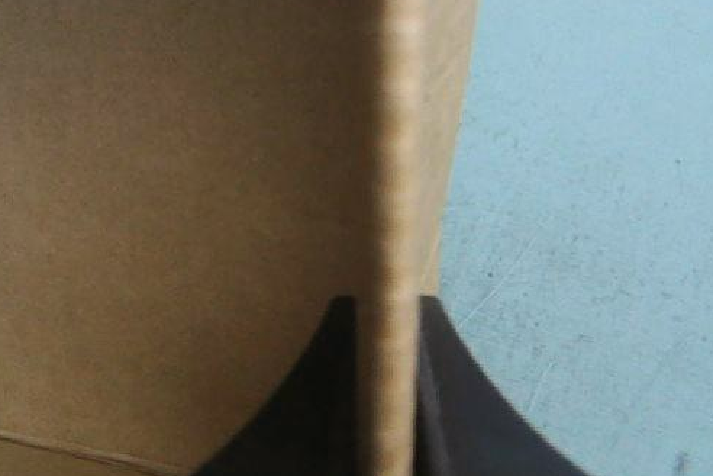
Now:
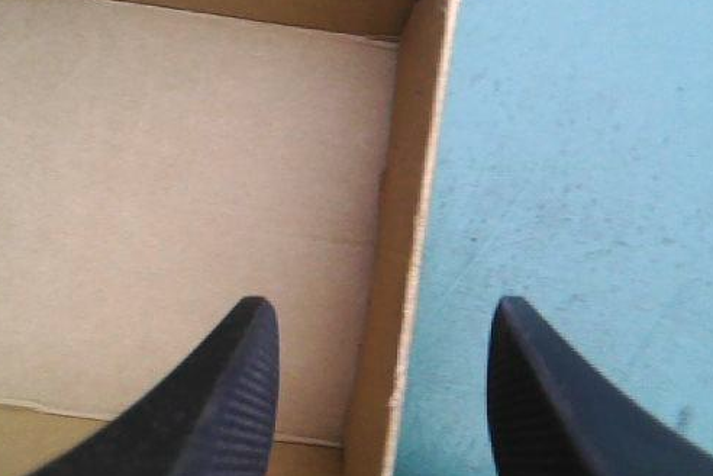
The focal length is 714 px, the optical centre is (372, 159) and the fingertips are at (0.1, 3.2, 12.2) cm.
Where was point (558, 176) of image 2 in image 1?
[569, 226]
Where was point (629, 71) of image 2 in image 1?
[633, 142]
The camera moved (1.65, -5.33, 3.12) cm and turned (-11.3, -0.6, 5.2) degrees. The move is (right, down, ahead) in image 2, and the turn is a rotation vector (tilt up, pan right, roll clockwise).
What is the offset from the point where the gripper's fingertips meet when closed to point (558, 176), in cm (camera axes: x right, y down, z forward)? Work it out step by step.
In image 1: (569, 226)
Lens distortion: small
Corrected for the turn = (569, 226) rotated by (11.3, 0.6, -5.2) degrees = (577, 66)
Disparity in y = 66 - 176 = -110 px
Pixels from centre = 66 - 159 = -93 px
Depth = (focal length * move down - pixels from centre * move ahead) / disparity = (714 * (-5.33) - (-93) * 3.12) / (-110) = (-3805.62 - (-290.16)) / (-110) = -3515.46 / (-110) = 32.0 cm
Right of the camera = (x - centre x) * depth / focal length = (558 - 372) * 32.0 / 714 = 8.3 cm
Down from the camera = (y - centre y) * depth / focal length = (176 - 159) * 32.0 / 714 = 0.8 cm
From the fingertips = (right, down, depth) - fingertips = (8.3, 0.8, 32.0) - (0.1, 3.2, 12.2) = (8.2, -2.4, 19.8) cm
Between the fingers? no
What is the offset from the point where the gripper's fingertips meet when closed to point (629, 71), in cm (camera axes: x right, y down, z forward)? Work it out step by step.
In image 1: (633, 142)
Lens distortion: small
Corrected for the turn = (633, 142) rotated by (11.3, 0.6, -5.2) degrees = (640, -27)
Disparity in y = -27 - 71 = -98 px
Pixels from centre = -27 - 159 = -186 px
Depth = (focal length * move down - pixels from centre * move ahead) / disparity = (714 * (-5.33) - (-186) * 3.12) / (-98) = (-3805.62 - (-580.32)) / (-98) = -3225.3 / (-98) = 32.9 cm
Right of the camera = (x - centre x) * depth / focal length = (629 - 372) * 32.9 / 714 = 11.8 cm
Down from the camera = (y - centre y) * depth / focal length = (71 - 159) * 32.9 / 714 = -4.1 cm
From the fingertips = (right, down, depth) - fingertips = (11.8, -4.1, 32.9) - (0.1, 3.2, 12.2) = (11.7, -7.3, 20.7) cm
Between the fingers? no
